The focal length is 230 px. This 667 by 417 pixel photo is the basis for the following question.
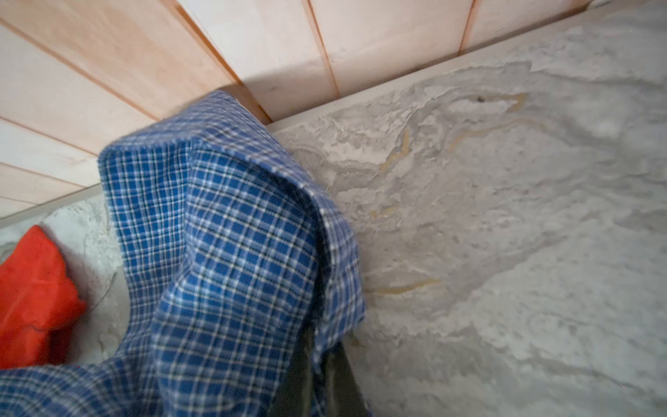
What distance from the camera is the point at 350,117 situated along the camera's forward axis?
0.405 ft

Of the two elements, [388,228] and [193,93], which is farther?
[193,93]

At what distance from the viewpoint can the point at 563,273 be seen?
8.4 cm

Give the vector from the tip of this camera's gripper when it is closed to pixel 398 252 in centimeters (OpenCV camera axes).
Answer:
(3.7, -3.0, 0.9)

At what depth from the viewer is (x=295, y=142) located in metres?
0.131

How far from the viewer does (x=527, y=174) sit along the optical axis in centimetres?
9.3

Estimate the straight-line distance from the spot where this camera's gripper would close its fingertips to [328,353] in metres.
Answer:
0.020

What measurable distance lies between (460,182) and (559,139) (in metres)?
0.038

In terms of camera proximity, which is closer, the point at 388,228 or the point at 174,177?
the point at 388,228

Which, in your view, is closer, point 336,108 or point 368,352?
point 368,352

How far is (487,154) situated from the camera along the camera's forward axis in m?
0.099

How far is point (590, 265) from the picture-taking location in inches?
3.22

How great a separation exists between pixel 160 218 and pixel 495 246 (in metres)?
0.163

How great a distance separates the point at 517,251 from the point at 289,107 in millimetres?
136

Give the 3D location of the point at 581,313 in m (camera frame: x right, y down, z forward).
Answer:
(0.091, 0.035, 0.080)

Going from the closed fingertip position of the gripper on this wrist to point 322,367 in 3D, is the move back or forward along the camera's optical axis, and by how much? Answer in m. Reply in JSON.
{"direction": "back", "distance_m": 0.023}

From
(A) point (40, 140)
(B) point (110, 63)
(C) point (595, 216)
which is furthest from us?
(A) point (40, 140)

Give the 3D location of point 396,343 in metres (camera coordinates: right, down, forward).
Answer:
(0.033, 0.054, 0.097)

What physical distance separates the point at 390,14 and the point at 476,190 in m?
0.082

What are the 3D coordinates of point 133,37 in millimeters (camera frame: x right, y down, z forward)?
(-81, -69, 103)

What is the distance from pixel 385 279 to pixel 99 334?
7.19 inches

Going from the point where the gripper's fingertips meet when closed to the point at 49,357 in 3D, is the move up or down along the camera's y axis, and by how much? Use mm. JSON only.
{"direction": "down", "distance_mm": 38}

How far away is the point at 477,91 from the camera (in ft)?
0.344

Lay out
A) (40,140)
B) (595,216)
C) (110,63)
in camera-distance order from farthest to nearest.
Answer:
(40,140), (110,63), (595,216)

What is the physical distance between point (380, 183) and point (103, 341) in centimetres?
19.2

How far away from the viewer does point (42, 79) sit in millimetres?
116

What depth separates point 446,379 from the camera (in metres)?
0.089
